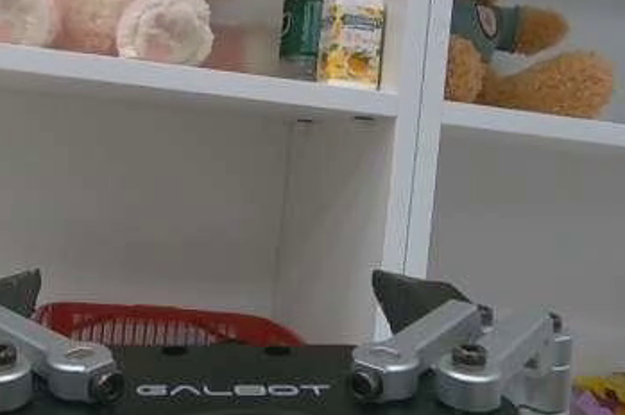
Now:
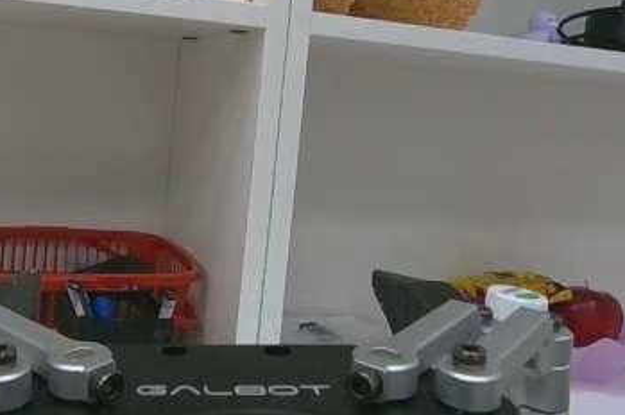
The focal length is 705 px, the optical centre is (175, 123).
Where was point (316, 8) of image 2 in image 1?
[446, 96]
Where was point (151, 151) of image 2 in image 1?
[261, 232]
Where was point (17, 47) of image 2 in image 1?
[133, 126]
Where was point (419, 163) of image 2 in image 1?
[539, 252]
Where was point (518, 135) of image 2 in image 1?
out of view
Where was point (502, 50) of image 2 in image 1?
out of view
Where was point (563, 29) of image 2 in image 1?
out of view
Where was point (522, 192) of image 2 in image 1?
out of view
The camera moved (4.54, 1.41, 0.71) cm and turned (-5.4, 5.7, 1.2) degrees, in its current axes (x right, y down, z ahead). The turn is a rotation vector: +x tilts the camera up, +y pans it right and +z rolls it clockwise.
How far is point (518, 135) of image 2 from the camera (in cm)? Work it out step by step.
Same point in image 1: out of view, so can't triangulate
Estimated depth ≈ 89.8 cm
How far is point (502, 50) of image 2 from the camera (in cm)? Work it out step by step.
Same point in image 1: out of view, so can't triangulate
Estimated depth ≈ 60.6 cm
